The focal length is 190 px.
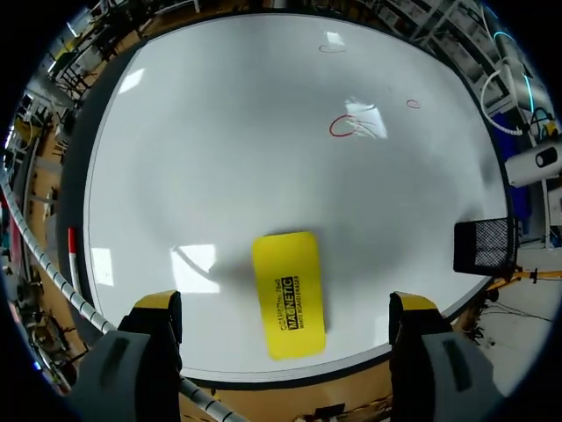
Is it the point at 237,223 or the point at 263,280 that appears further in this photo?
the point at 237,223

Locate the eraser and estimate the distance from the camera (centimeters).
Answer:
(289, 294), 13.0 centimeters

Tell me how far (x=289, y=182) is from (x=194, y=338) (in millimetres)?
182

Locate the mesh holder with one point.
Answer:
(483,247)

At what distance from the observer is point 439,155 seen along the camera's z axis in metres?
0.191

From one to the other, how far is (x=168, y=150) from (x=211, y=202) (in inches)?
3.15

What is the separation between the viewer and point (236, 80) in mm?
174

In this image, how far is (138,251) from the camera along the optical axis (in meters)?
0.144

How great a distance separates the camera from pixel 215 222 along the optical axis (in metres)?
0.156

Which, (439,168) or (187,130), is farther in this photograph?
(439,168)

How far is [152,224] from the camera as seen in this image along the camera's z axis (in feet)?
0.489

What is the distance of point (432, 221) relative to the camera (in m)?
0.177

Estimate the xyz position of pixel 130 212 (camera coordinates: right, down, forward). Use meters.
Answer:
(-0.167, -0.003, 0.147)

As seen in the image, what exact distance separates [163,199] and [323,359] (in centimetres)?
23.1

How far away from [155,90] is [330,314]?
34.9 cm

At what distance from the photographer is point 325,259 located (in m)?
0.161

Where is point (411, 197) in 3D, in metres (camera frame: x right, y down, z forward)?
(0.144, -0.021, 0.177)

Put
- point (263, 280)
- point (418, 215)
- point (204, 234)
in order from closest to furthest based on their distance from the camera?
point (263, 280), point (204, 234), point (418, 215)

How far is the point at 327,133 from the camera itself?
0.175 meters
